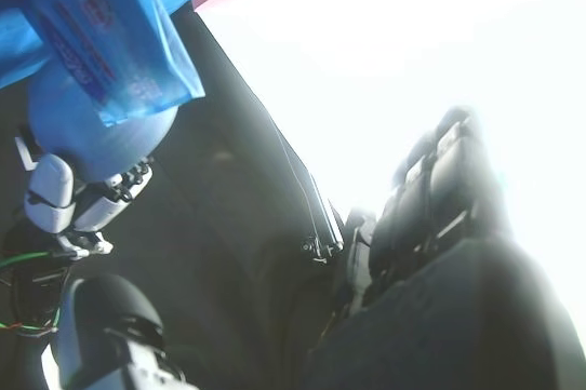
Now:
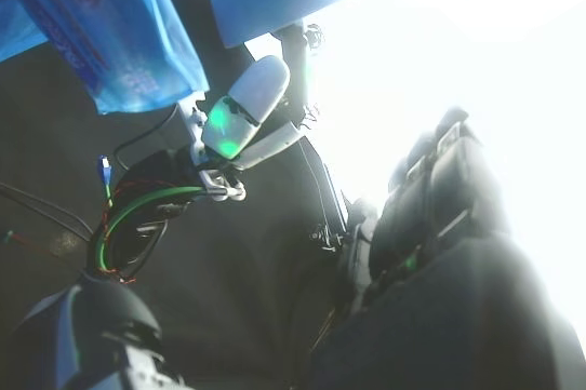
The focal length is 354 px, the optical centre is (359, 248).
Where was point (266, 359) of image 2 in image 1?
[261, 376]
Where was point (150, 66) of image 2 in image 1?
[155, 75]
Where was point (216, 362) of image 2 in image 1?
[211, 381]
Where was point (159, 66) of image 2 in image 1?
[163, 75]
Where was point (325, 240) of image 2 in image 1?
[316, 251]
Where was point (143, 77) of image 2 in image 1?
[148, 85]
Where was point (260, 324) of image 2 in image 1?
[254, 341]
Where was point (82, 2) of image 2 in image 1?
[96, 23]
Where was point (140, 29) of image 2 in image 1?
[146, 44]
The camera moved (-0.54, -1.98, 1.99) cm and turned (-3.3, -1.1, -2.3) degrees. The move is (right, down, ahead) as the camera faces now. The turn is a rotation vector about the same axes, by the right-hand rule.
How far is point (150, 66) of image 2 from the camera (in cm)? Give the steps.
Same point in image 1: (155, 75)
Lens distortion: small
Without the rotation = (155, 75) rotated by (3.3, 1.1, 2.3) degrees = (165, 43)
Disparity in y = 43 - 66 = -23 px
Pixels from centre = 43 - 248 = -205 px
Depth = (focal length × move down - pixels from centre × move ahead) / disparity = (354 × (-1.98) - (-205) × 1.99) / (-23) = (-700.92 - (-407.95)) / (-23) = -292.97 / (-23) = 12.7 cm
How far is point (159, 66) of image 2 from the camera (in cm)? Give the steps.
Same point in image 1: (163, 75)
Lens distortion: small
Without the rotation = (163, 75) rotated by (3.3, 1.1, 2.3) degrees = (173, 43)
Disparity in y = 43 - 66 = -23 px
Pixels from centre = 43 - 248 = -205 px
Depth = (focal length × move down - pixels from centre × move ahead) / disparity = (354 × (-1.98) - (-205) × 1.99) / (-23) = (-700.92 - (-407.95)) / (-23) = -292.97 / (-23) = 12.7 cm
